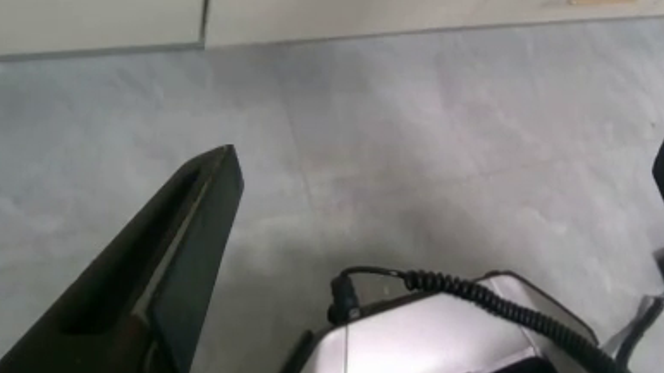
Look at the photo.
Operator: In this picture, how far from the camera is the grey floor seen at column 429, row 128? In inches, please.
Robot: 36.1 inches.
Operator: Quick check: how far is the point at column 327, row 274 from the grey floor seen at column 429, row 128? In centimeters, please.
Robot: 30.0 centimeters.
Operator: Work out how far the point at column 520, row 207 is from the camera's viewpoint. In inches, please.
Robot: 36.0 inches.
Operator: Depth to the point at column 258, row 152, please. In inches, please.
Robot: 32.6 inches.
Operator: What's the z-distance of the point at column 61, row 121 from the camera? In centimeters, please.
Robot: 75.9 centimeters.
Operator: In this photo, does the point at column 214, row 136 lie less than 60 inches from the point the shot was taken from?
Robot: Yes.
